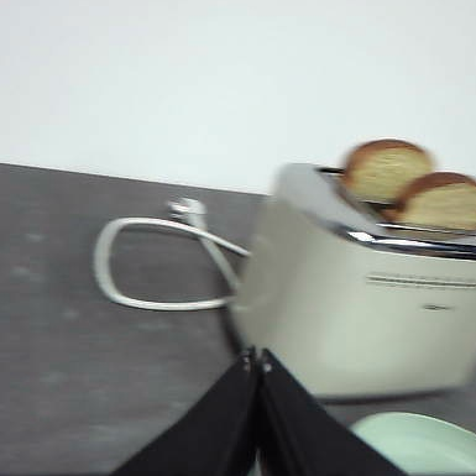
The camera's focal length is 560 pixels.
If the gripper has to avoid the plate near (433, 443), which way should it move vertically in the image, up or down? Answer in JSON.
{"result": "up"}
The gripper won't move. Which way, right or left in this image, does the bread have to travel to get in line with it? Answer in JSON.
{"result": "left"}
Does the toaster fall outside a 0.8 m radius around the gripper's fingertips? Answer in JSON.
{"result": false}
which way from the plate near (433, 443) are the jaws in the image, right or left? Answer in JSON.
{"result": "left"}
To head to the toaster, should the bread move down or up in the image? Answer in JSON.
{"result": "down"}
